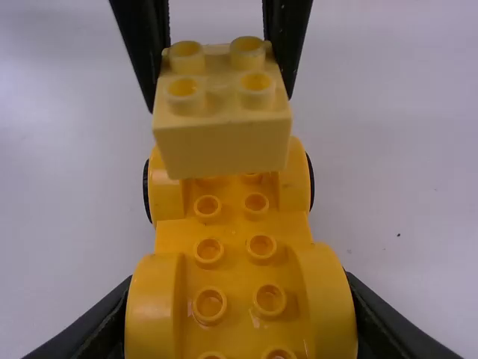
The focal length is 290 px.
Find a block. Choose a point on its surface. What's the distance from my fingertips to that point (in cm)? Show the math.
Where the fingertips would meet: pixel (241, 290), depth: about 9.5 cm
Block: pixel (224, 143), depth: about 7.2 cm
Forward = object depth - fingertip depth = 7.2 - 9.5 = -2.3 cm
Right of the fingertips: about -0.4 cm
Down from the fingertips: about -4.5 cm
Total distance = sqrt(forward^2 + right^2 + down^2) = sqrt((-2.3)^2 + (-0.4)^2 + (-4.5)^2) = 5.1 cm
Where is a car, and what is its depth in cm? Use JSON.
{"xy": [234, 228], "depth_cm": 9.8}
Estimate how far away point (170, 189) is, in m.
0.098
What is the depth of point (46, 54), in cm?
21.6
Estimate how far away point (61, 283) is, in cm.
10.4
